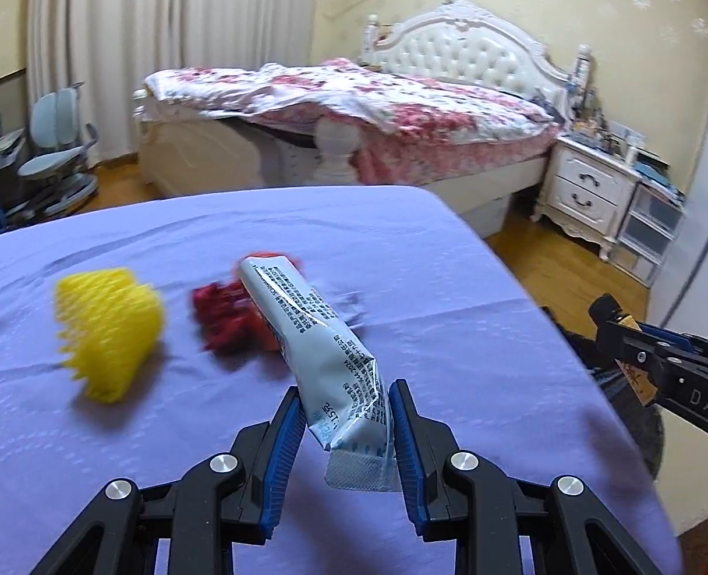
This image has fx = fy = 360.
(1) distance camera the wrapper at 318,347
[centimetres] Leave out the unit.
Solution: 10.8
(2) Give me the depth of the spot at 401,30. [centimetres] Leave out the unit.
Solution: 235.8
(3) The spot at 456,339 vs the spot at 546,433: is the first one nearer the camera?
Solution: nope
